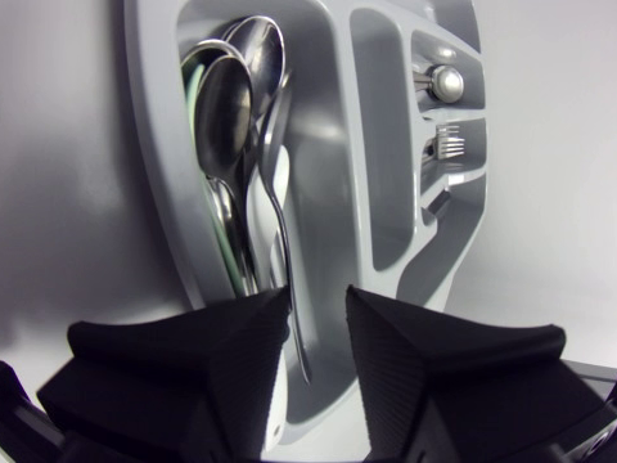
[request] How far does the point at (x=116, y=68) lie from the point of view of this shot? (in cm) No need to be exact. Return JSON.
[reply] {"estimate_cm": 7}
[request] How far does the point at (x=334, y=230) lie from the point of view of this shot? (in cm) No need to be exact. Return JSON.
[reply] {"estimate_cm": 13}
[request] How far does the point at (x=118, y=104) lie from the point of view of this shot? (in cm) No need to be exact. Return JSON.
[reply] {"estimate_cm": 7}
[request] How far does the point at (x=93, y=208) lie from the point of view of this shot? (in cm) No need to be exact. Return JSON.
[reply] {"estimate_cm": 8}
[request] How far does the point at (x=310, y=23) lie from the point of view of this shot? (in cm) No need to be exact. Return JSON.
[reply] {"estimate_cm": 9}
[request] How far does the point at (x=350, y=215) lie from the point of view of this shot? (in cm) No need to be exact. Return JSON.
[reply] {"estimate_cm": 12}
